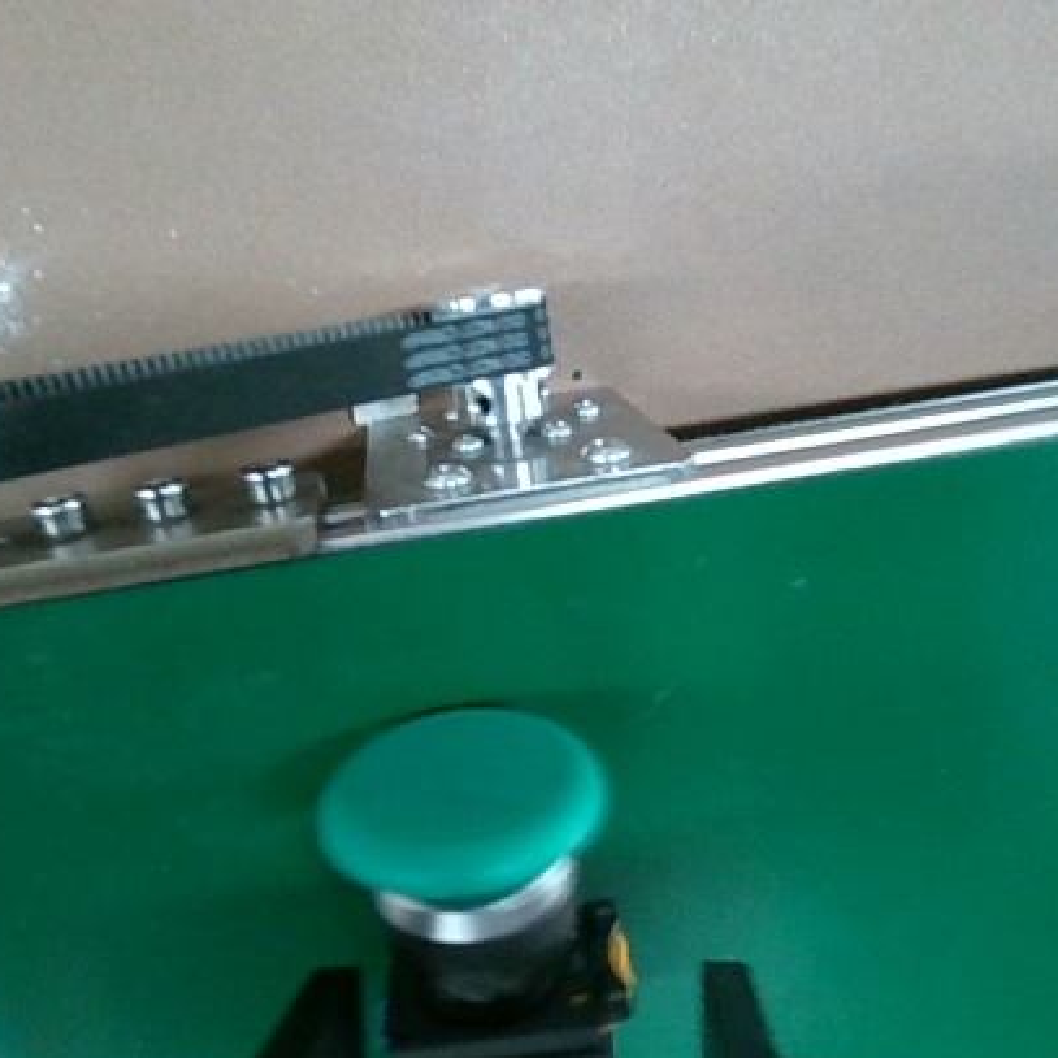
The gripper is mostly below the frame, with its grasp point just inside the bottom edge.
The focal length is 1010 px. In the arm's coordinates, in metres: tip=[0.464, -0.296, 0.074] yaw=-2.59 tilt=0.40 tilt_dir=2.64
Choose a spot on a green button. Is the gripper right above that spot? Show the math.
Green button: pixel (471, 887)
Going straight down, the gripper lands at: (532, 1016)
Gap right in the picture: about -0.008 m
Gap up in the picture: about 0.037 m
Picture right, in the arm's axes = (cos(yaw), sin(yaw)) = (cos(-2.59), sin(-2.59)) = (-0.852, -0.524)
Picture up, in the arm's axes = (-sin(yaw), cos(yaw)) = (0.524, -0.852)
Move = gap right * picture right + gap up * picture up = -0.008 * (-0.852, -0.524) + 0.037 * (0.524, -0.852) = (0.026, -0.027) m
Goal = tip + move = (0.464, -0.296) + (0.026, -0.027) = (0.490, -0.323) m
Distance to move = sqrt(0.026^2 + (-0.027)^2) = 0.037 m
Lined up (within 0.02 m)? 0.037 >= 0.02, so no
